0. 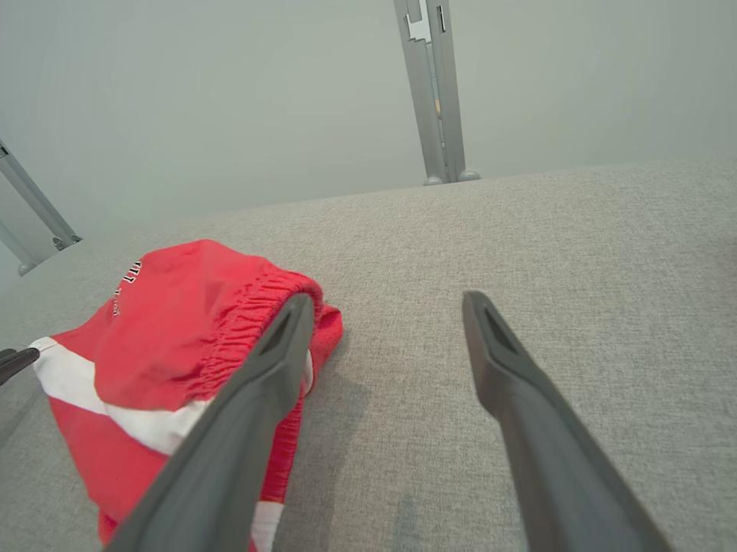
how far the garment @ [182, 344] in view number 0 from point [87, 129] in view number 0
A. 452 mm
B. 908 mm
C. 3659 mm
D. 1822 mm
B.
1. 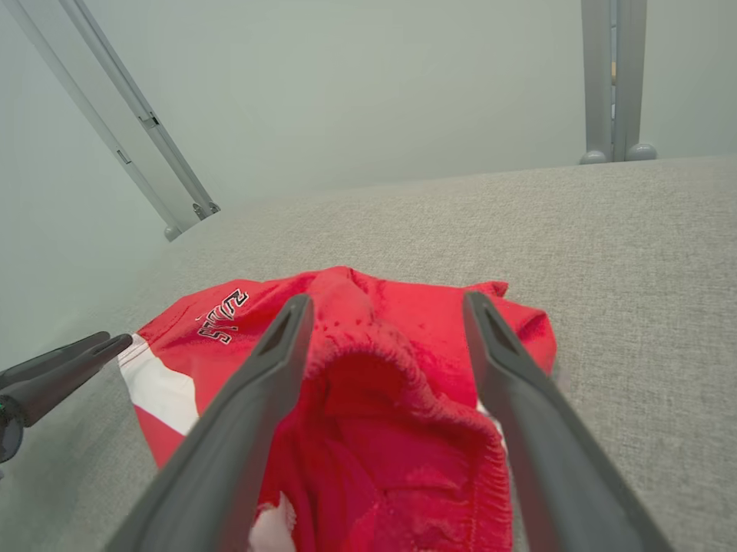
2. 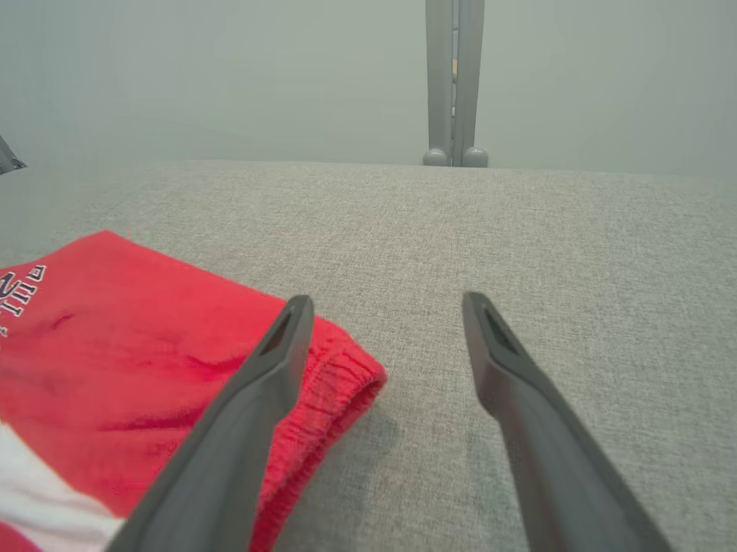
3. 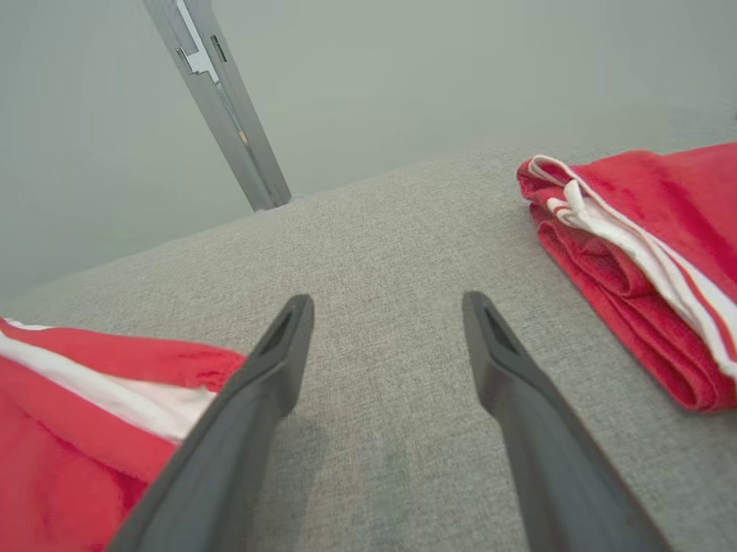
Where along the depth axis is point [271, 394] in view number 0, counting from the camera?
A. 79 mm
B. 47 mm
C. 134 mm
A.
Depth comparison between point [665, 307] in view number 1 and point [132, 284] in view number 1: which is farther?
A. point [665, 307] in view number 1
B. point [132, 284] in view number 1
B.
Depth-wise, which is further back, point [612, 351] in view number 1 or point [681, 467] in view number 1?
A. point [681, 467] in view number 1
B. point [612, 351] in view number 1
B.
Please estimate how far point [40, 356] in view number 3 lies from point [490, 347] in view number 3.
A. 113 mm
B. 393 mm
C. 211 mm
C.
